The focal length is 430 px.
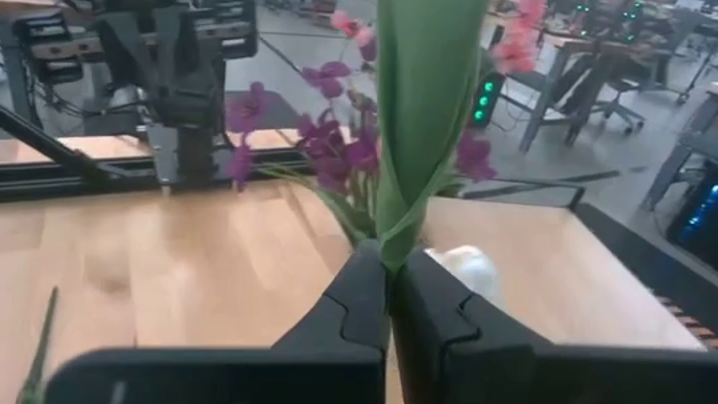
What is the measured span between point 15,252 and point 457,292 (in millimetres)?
573

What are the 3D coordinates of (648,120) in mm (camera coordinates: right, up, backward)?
(2361, 668, -3629)

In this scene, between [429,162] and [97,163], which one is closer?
[429,162]

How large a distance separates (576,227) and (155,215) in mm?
530

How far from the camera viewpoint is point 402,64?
0.266 feet

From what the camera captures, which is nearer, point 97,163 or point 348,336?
point 348,336

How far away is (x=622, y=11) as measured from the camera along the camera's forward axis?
356.3 centimetres

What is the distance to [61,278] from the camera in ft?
1.502

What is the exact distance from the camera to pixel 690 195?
108.08 inches

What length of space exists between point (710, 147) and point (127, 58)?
3552 millimetres

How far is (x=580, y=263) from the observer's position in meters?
0.433

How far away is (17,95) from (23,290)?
56.40 inches

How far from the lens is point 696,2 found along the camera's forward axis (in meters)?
3.466

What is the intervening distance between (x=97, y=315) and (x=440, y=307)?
468mm

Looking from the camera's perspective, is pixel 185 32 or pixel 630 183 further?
pixel 630 183

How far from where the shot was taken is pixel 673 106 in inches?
136.03

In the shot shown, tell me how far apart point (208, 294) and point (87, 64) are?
10.67 inches

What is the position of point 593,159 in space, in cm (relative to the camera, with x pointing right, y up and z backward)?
(187.2, 34.4, -354.1)

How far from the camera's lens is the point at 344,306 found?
2.78 inches

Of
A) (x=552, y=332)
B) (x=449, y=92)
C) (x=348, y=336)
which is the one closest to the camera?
(x=348, y=336)

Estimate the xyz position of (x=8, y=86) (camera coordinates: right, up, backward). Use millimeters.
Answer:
(-1252, 413, -1438)

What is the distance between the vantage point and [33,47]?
311 mm

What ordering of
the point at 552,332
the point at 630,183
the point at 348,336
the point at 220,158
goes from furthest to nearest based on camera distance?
the point at 630,183 > the point at 220,158 > the point at 552,332 > the point at 348,336
